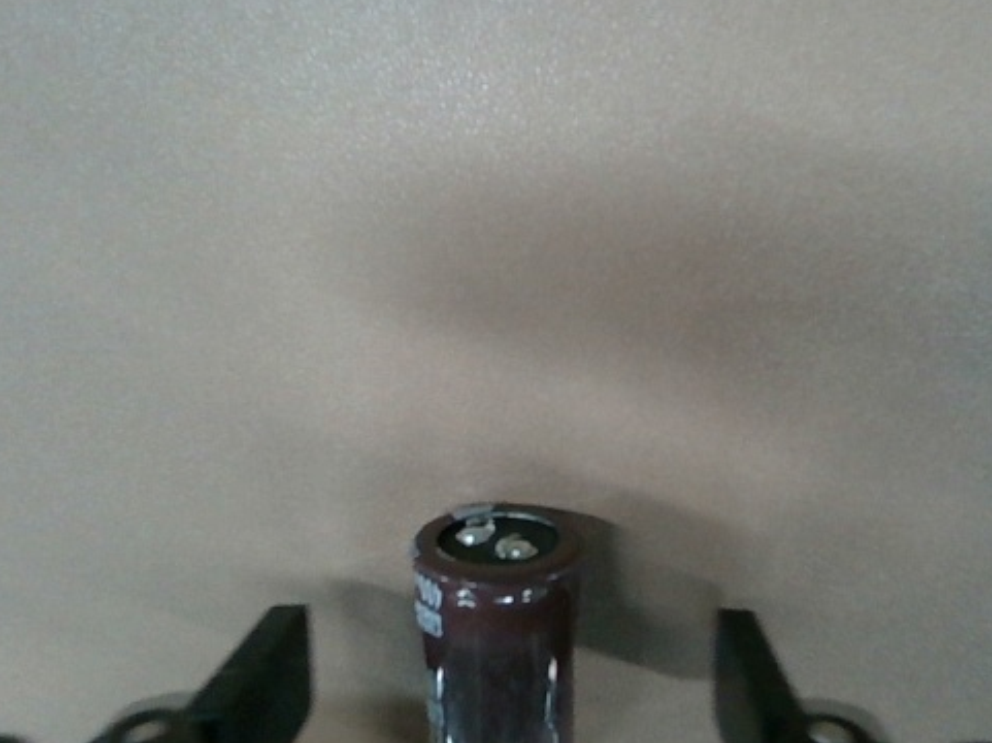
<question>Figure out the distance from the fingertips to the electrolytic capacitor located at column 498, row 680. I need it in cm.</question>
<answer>3.8</answer>
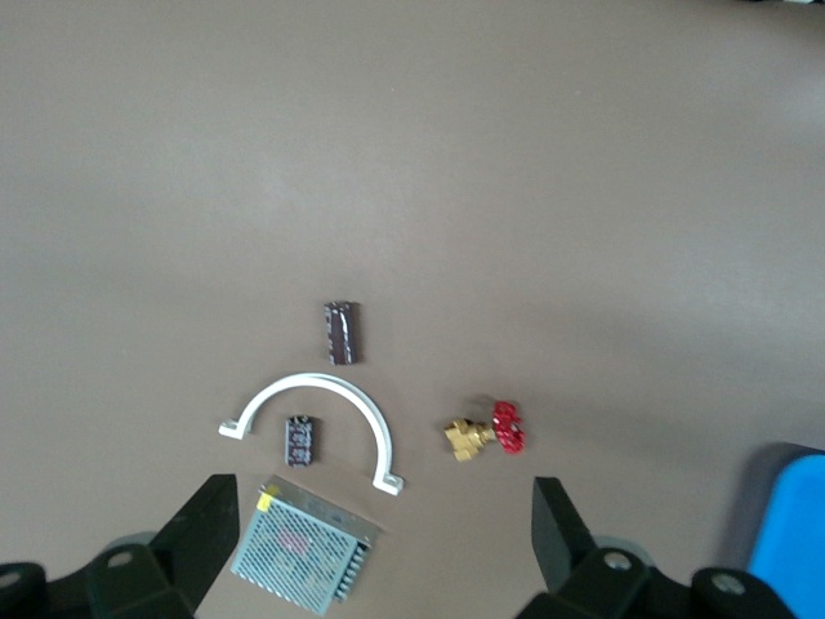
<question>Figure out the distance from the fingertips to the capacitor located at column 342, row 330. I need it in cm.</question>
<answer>34.0</answer>
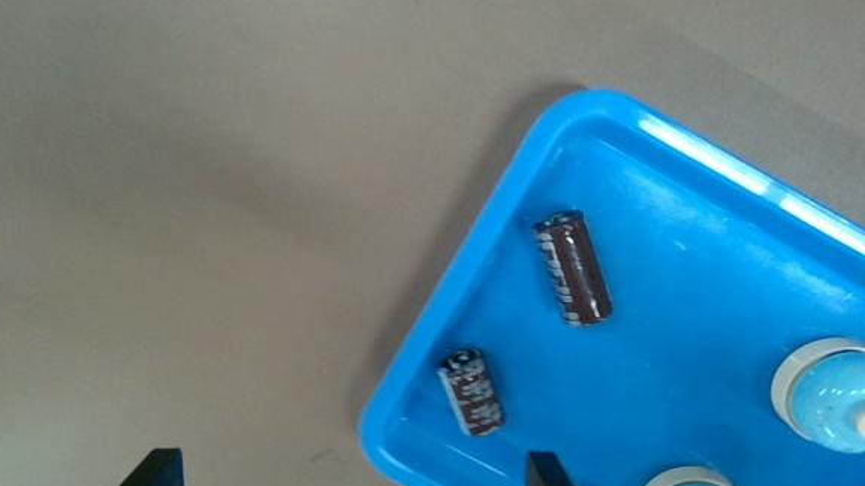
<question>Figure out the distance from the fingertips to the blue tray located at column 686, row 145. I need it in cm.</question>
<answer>23.6</answer>
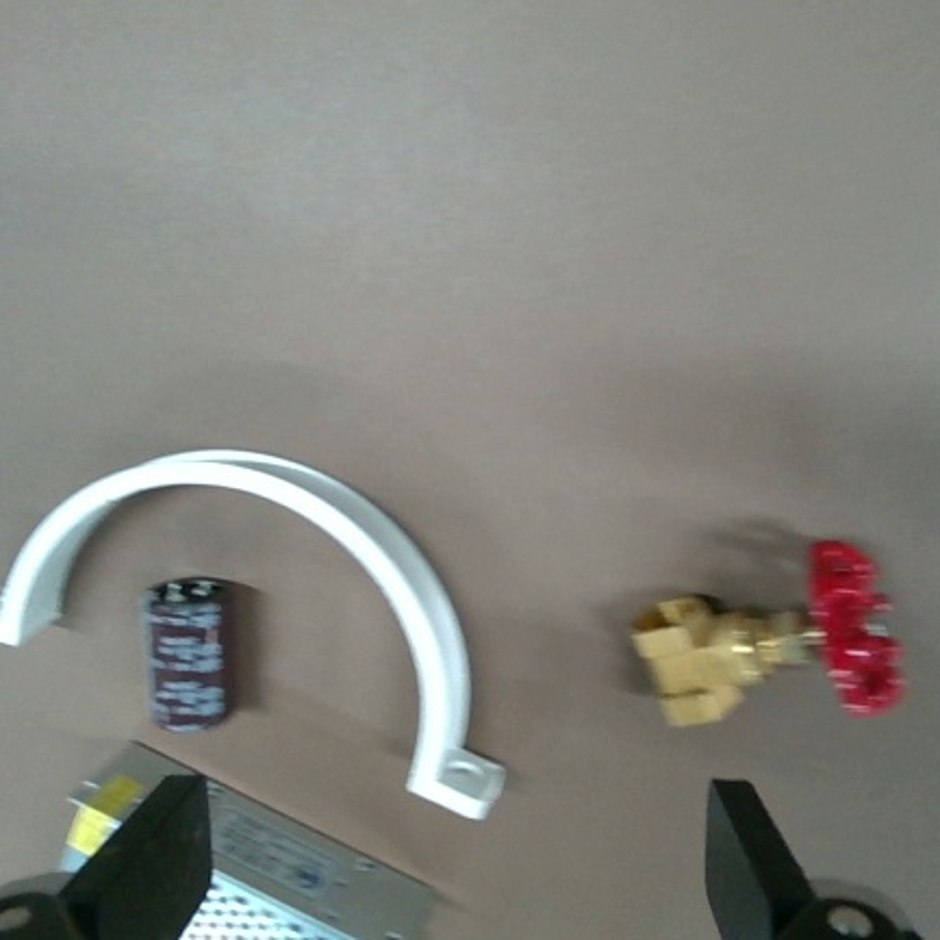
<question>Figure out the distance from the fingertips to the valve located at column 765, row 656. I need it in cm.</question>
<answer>12.4</answer>
